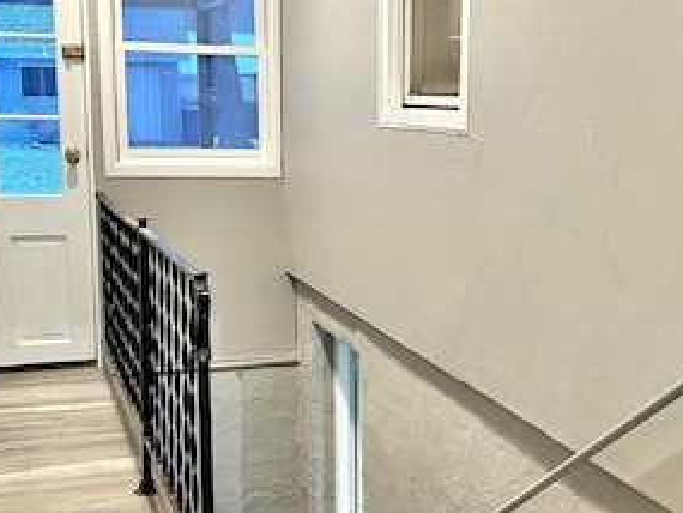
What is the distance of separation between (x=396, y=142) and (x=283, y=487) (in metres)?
2.49

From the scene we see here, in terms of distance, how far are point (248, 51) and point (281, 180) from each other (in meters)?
0.67

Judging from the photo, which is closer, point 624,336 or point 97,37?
point 624,336

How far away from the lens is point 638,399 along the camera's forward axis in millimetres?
2310

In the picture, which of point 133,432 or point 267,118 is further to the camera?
point 267,118

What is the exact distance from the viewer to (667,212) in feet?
7.18

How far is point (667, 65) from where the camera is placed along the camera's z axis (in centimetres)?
218

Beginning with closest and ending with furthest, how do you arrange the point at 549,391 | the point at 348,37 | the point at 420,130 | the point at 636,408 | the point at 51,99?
the point at 636,408 < the point at 549,391 < the point at 420,130 < the point at 348,37 < the point at 51,99

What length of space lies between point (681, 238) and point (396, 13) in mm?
2058

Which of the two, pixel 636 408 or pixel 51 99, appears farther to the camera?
pixel 51 99

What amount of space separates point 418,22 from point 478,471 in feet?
5.35

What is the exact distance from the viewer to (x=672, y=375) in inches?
86.0

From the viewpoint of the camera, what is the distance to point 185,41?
5427mm

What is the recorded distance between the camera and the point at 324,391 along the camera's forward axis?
17.2 ft

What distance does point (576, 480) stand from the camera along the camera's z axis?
8.75 ft

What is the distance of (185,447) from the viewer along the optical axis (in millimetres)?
2809

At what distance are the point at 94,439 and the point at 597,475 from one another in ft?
7.11

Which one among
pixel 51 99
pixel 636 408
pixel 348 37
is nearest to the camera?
pixel 636 408

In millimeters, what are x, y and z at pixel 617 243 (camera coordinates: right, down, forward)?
(635, -31, 2395)

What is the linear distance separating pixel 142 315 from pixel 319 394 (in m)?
1.87

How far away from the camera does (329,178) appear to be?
4.70 m

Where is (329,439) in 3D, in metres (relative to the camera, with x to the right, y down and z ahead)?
(-0.06, 0.91, 5.18)

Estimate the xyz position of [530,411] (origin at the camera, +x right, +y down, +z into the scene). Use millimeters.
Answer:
(522, 426, 2850)
